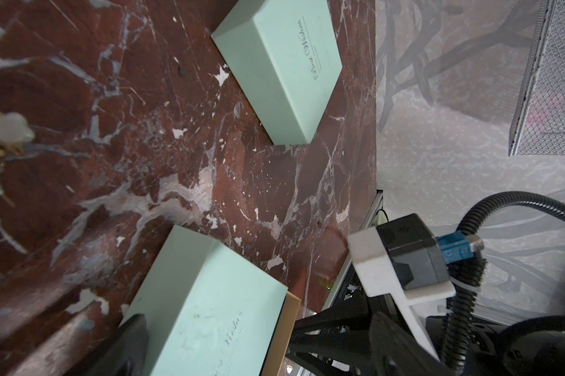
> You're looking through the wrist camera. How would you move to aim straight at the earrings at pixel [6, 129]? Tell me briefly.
Just 8.6 cm to the left and 7.3 cm up.
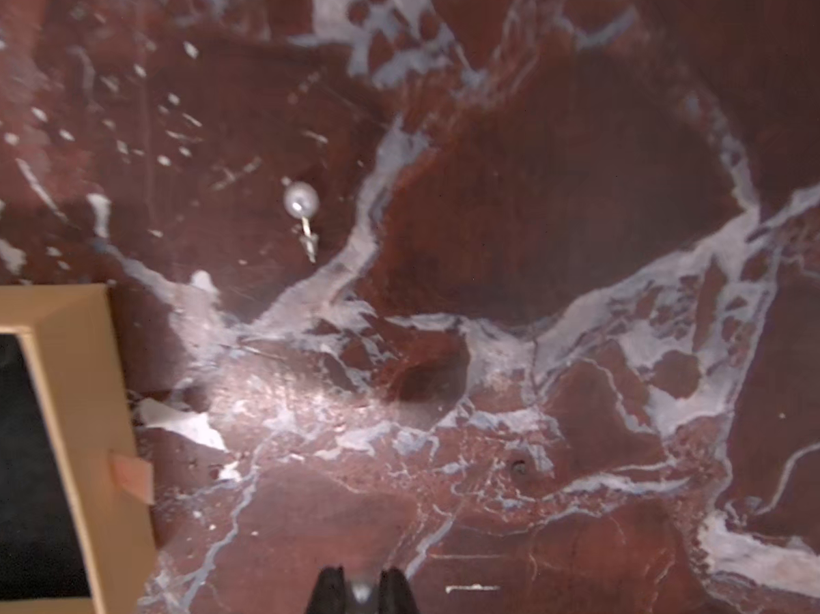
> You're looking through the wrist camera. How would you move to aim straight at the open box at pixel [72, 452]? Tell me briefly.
Just 6.7 cm to the left and 1.5 cm up.
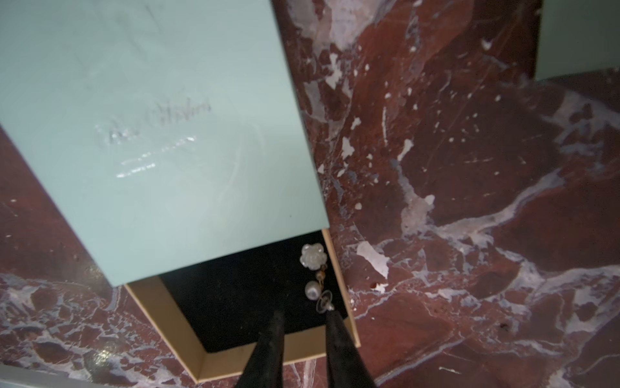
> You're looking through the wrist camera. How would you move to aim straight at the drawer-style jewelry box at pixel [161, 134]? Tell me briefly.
Just 4.6 cm to the left and 7.3 cm up.
